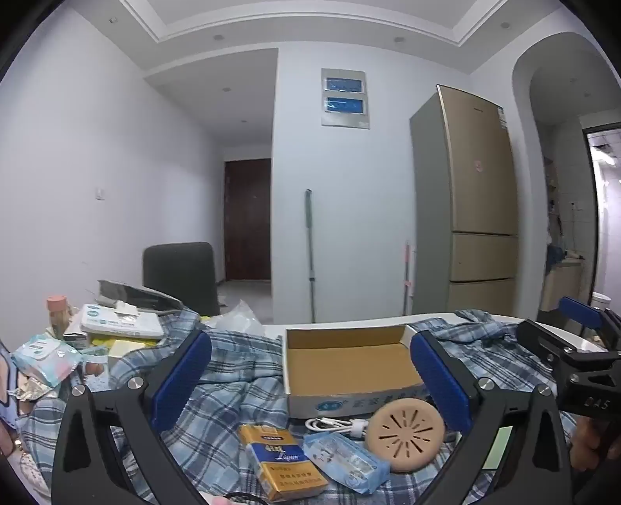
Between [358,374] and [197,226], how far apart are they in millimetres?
3243

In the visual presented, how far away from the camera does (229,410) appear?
0.752ft

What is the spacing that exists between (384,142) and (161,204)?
2.164 m

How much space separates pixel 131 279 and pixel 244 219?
104.20 inches

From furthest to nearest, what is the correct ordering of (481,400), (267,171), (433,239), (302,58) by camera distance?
1. (267,171)
2. (302,58)
3. (433,239)
4. (481,400)

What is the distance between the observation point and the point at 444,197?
110.0cm

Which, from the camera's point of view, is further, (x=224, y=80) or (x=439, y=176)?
(x=224, y=80)

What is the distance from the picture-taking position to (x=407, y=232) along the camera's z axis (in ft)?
4.971

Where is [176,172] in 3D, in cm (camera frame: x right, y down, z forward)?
(-155.7, -94.0, 238.5)

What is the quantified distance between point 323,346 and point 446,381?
14.23 inches

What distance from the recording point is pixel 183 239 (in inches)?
104.27

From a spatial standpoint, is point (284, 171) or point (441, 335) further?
point (284, 171)

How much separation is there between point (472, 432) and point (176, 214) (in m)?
2.945

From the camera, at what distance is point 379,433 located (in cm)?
18.1

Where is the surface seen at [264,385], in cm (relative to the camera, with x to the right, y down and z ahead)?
(-6.5, 18.7, 29.9)

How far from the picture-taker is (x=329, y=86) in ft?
4.612

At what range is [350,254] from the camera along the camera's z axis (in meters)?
1.522

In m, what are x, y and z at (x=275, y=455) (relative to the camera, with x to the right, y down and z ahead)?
(-0.031, 0.178, 0.154)

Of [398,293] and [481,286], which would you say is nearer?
[481,286]

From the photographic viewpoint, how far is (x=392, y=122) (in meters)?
1.443

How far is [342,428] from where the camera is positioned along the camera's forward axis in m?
0.208

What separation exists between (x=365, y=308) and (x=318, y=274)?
0.402 metres

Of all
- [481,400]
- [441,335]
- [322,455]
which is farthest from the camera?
[441,335]
